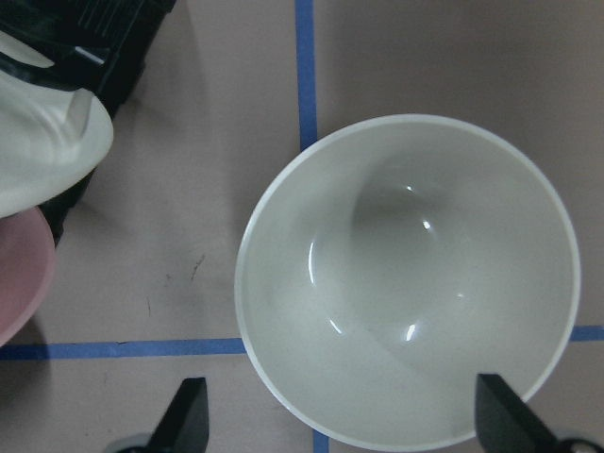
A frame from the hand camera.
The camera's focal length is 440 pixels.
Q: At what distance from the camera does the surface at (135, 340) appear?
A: 26.6 centimeters
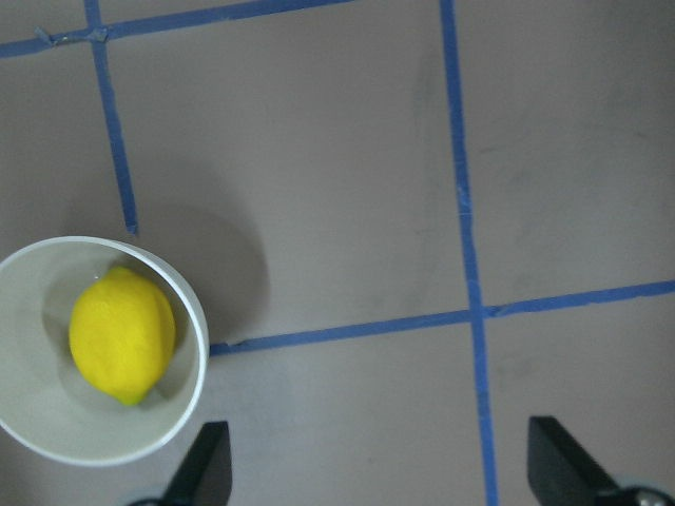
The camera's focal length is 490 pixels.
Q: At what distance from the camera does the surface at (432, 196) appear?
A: 35.7 centimeters
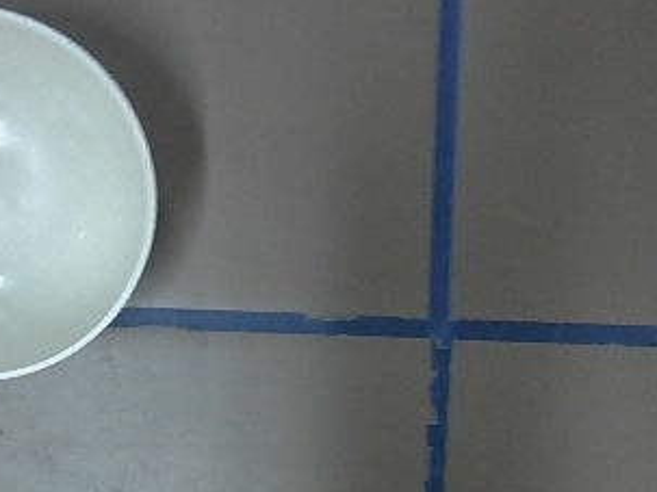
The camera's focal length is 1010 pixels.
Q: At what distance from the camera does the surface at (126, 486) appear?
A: 47.4 centimeters
